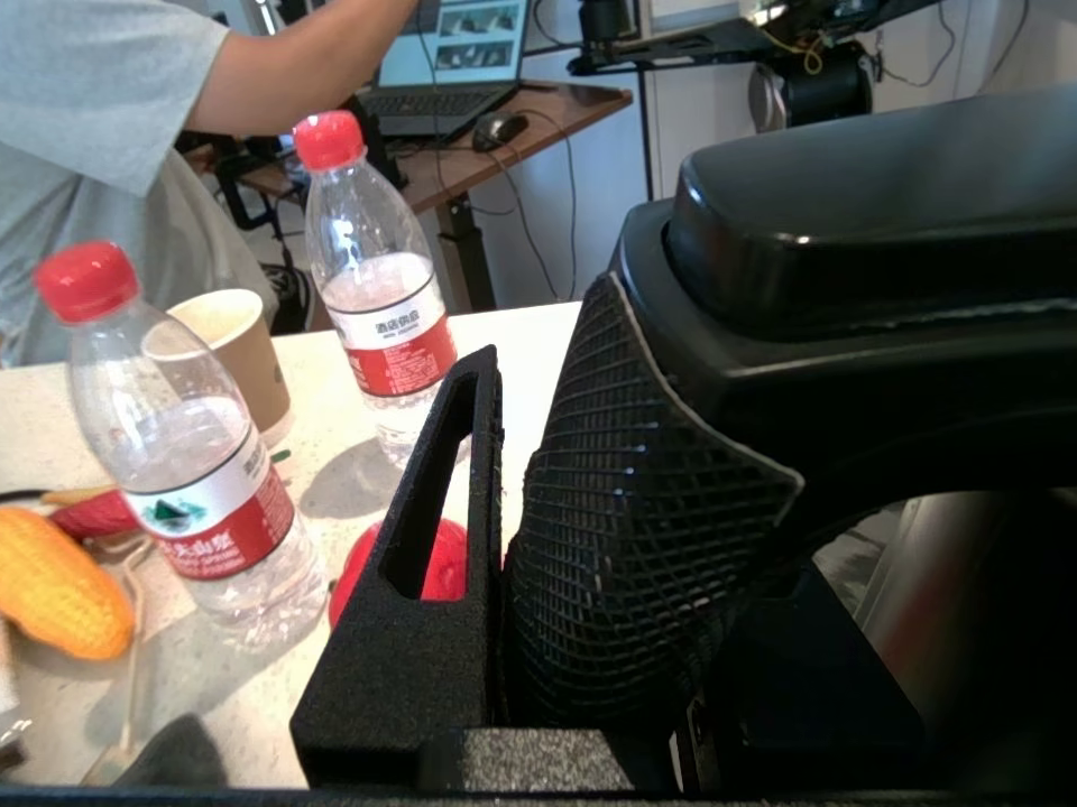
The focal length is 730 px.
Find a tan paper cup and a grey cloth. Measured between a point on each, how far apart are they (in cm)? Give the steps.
Tan paper cup: pixel (222, 315), depth ≈ 48.0 cm
Grey cloth: pixel (24, 96), depth ≈ 63.4 cm
Difference across the image ≈ 31.9 cm
Depth difference = 63.4 - 48.0 = 15.4 cm
Straight-line distance = √(difference across the image² + depth difference²) = √(31.9² + 15.4²) = 35.4 cm
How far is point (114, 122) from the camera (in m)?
0.652
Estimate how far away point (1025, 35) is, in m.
1.224
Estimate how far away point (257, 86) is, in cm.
66.0
